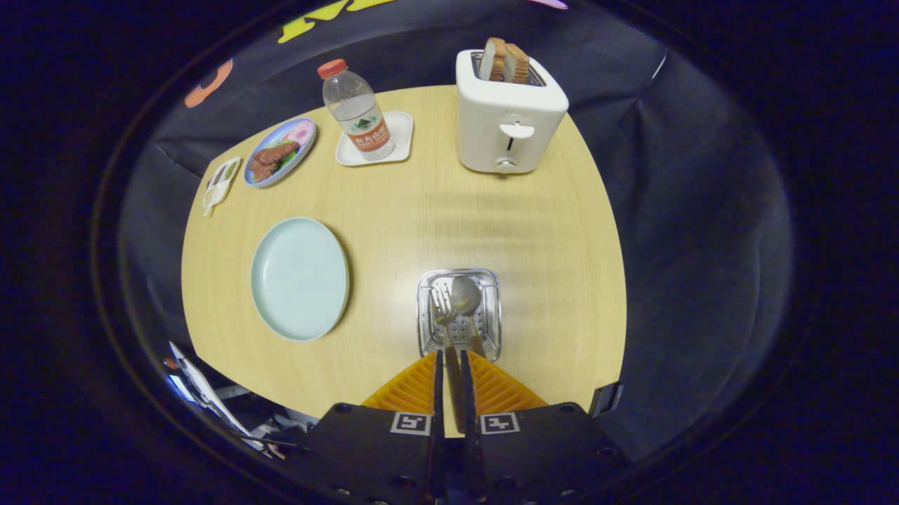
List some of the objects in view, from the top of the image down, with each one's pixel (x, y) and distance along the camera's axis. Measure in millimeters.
1. white square plate: [399, 124], 343 mm
2. white toaster: [503, 127], 195 mm
3. blue food plate: [303, 130], 329 mm
4. light blue plate: [299, 273], 292 mm

